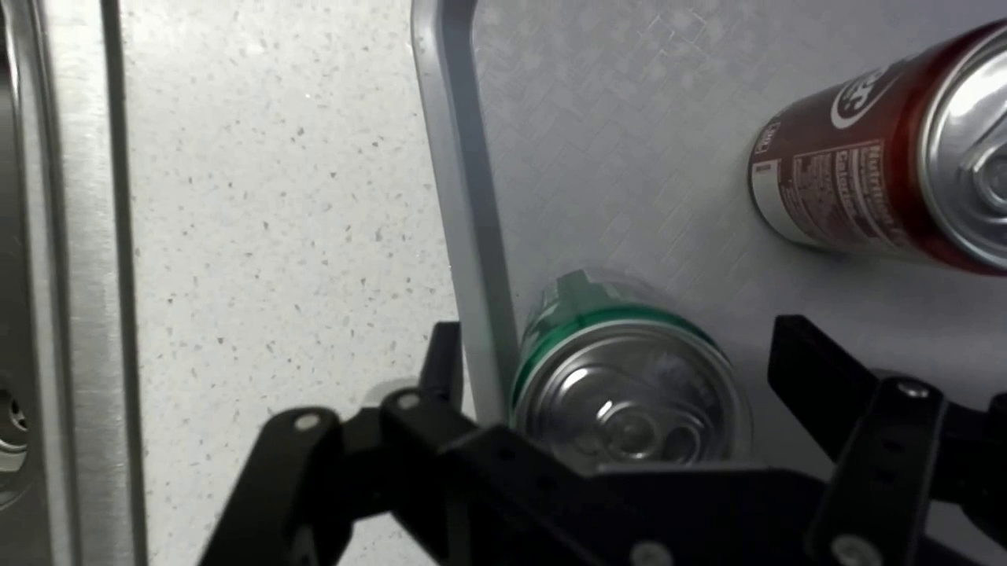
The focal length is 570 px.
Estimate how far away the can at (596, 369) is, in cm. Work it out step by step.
Real span ≈ 5.0 cm
Edge pixels: (516, 377), (726, 357)
Apparent span = √((726 - 516)² + (377 - 357)²) = 211 px
Distance from the camera = focal length × real span / apparent span = 570 × 5.0 / 211 = 13.5 cm
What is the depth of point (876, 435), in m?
0.09
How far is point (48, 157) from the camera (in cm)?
24.1
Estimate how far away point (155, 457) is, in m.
0.25
